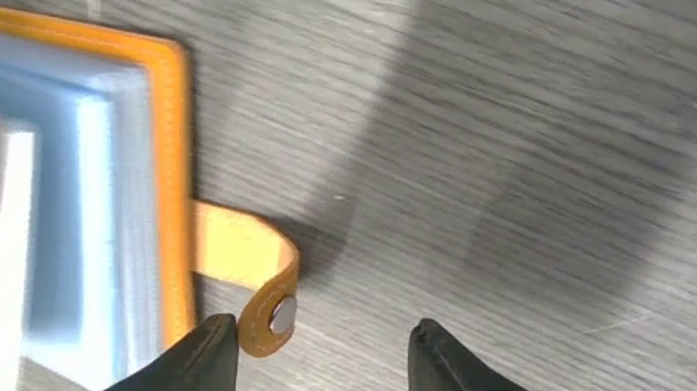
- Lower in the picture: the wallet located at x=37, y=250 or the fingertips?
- The fingertips are lower in the picture.
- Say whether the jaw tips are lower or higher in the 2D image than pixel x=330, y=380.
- In the 2D image, the jaw tips appear higher than pixel x=330, y=380.
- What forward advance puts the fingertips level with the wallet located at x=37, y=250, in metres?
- Roughly 0.027 m ahead of the tips.
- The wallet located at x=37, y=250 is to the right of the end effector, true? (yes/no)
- no
